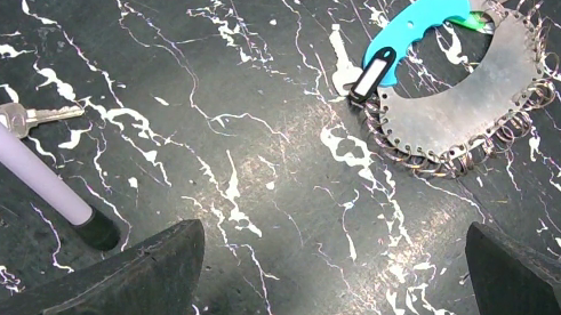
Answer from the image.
Q: Suppose two copies of the bright blue handle slid sideways at the same speed in opposite directions. Which way, left or right, is the one that exits the photo first going?
A: right
Q: Once the photo is flipped top to bottom, which side of the frame holds the bright blue handle, left or right?
A: right
Q: If someone blew on the metal plate located at (425,126) from the side facing the middle of the photo, which way would it drift in the image, right or left?
A: right
Q: If the robot shifts sideways to the camera's left, does it go toward or away from the metal plate located at (425,126)?
A: away from
